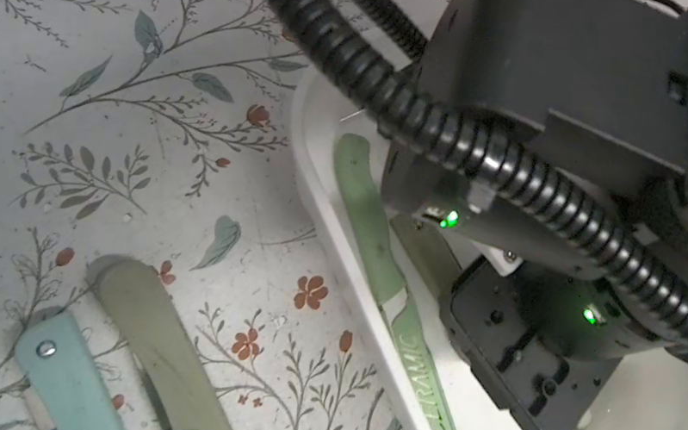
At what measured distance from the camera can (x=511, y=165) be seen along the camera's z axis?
0.109 m

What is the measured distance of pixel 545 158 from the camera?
0.367 feet

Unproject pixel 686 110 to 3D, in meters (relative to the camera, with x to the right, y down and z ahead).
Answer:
(0.073, -0.020, 0.109)

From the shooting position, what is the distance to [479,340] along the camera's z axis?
9.24 inches

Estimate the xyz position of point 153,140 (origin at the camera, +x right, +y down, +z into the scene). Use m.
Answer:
(-0.090, -0.037, 0.321)

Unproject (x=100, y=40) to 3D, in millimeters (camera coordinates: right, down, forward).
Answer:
(-119, -86, 328)

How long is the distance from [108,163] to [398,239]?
0.474 feet

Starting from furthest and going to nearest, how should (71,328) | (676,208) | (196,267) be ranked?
1. (196,267)
2. (71,328)
3. (676,208)

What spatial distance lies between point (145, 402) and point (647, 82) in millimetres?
254

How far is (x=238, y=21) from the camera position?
34.6 cm

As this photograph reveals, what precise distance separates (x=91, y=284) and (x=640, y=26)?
26.1 centimetres

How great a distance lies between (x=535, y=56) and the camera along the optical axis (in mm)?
108

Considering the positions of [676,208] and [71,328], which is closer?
[676,208]

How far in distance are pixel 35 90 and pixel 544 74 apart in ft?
0.911

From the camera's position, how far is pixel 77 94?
32.0 cm

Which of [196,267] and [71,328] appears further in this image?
[196,267]

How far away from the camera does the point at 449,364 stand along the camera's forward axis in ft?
1.042

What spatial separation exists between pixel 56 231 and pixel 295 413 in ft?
0.436

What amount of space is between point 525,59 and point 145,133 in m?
0.251

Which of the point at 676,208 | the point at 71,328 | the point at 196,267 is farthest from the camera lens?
the point at 196,267

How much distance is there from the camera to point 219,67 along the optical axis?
338 mm

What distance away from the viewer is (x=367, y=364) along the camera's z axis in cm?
31.3
